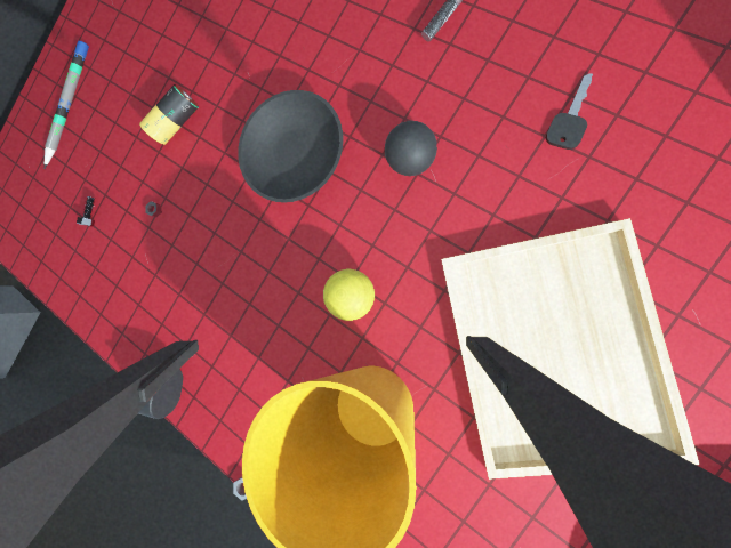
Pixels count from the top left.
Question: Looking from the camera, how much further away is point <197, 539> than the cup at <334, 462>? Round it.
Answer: 94cm.

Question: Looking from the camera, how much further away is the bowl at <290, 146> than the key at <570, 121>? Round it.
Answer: 6cm.

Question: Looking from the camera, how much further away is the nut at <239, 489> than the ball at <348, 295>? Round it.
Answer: 5cm.

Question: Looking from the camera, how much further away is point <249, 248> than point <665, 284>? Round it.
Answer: 8cm.

